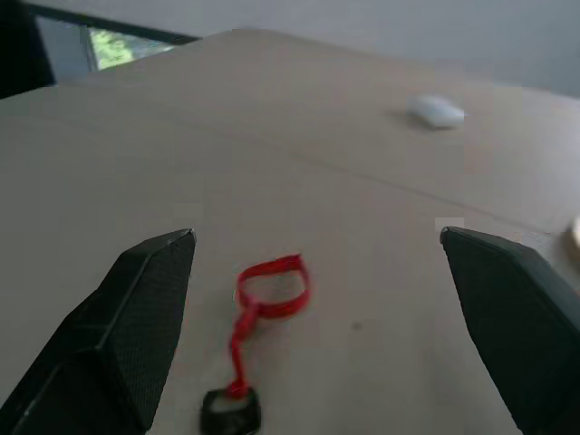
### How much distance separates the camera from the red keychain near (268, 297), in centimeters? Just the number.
19.2

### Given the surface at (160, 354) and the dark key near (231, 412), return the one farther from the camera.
dark key near (231, 412)

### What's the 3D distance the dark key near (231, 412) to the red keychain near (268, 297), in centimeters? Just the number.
6.2

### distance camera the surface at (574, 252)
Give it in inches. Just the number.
9.4

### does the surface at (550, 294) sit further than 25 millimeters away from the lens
Yes.

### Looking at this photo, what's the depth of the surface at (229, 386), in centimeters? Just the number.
15.1

